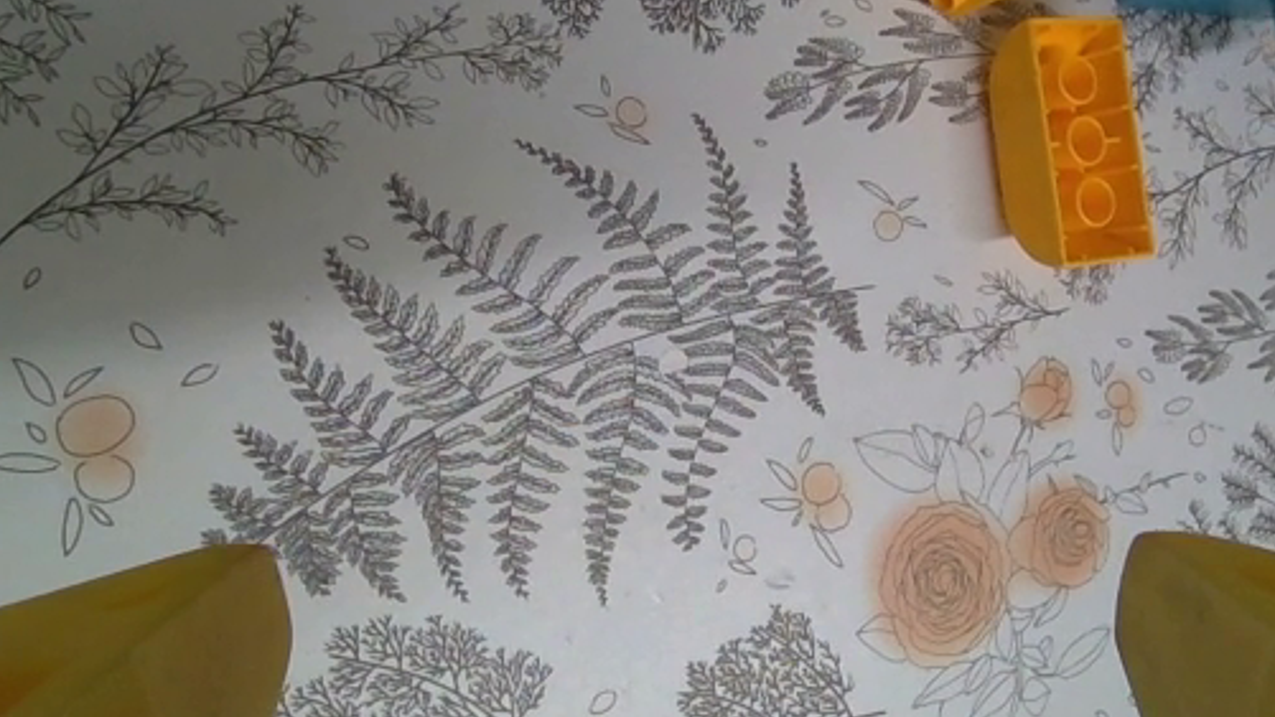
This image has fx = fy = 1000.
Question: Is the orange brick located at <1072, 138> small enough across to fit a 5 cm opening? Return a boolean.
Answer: true

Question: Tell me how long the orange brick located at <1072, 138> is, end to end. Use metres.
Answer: Approximately 0.065 m.

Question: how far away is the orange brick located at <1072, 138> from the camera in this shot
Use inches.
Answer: 10.4 in.

